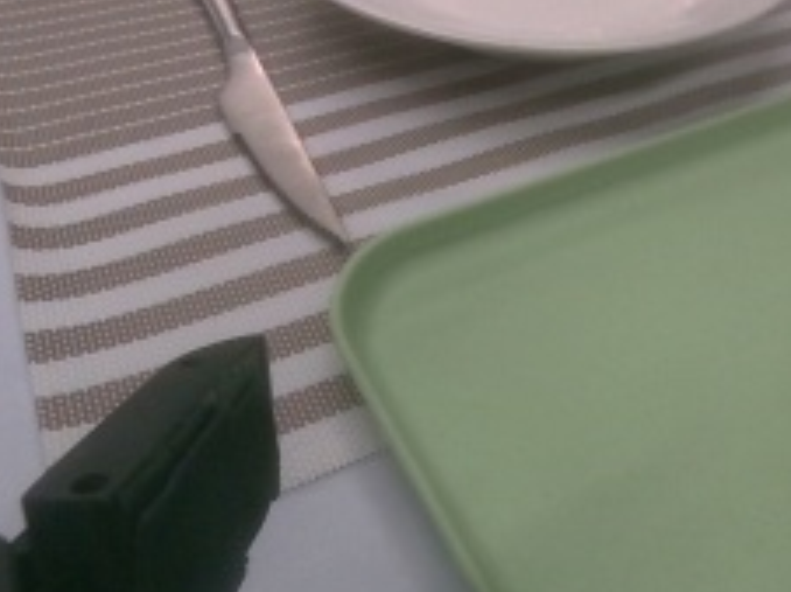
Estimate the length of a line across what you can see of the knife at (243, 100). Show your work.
Actual size: about 2.1 cm
Endpoints: (221, 112), (271, 86)
Apparent size = sqrt((271 - 221)^2 + (112 - 86)^2) = 56 px
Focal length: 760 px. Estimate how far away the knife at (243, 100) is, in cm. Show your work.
Distance = focal length * actual size / apparent size = 760 * 2.1 / 56 = 28.5 cm
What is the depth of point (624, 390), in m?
0.19
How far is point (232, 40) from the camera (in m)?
0.30
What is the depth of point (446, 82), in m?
0.28
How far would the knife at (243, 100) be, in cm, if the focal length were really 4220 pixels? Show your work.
Distance = focal length * actual size / apparent size = 4220 * 2.1 / 56 = 158.2 cm
